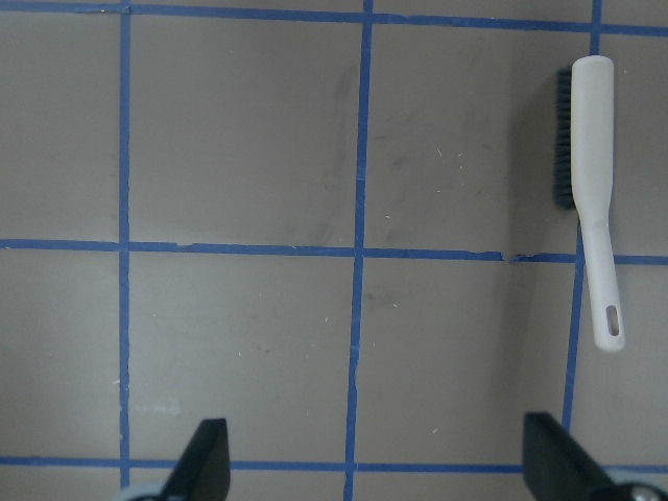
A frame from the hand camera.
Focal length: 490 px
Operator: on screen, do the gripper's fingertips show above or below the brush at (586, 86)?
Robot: below
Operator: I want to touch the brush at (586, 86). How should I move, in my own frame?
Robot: right 21.6 cm / up 18.0 cm / forward 30.8 cm
